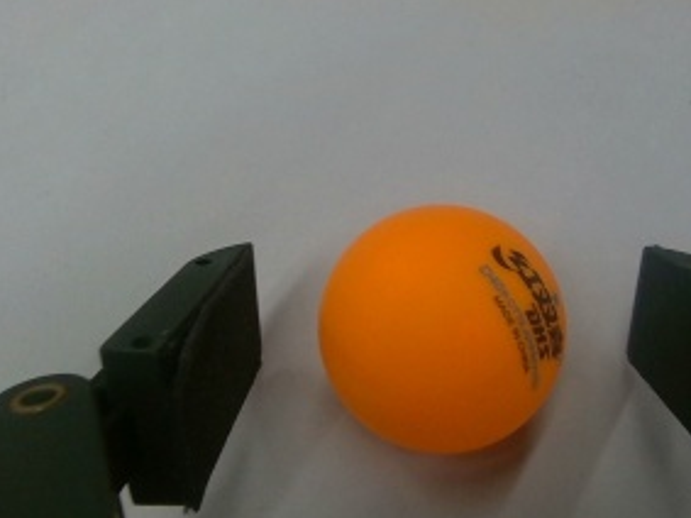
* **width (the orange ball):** 3.7 centimetres
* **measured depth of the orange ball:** 7.5 centimetres
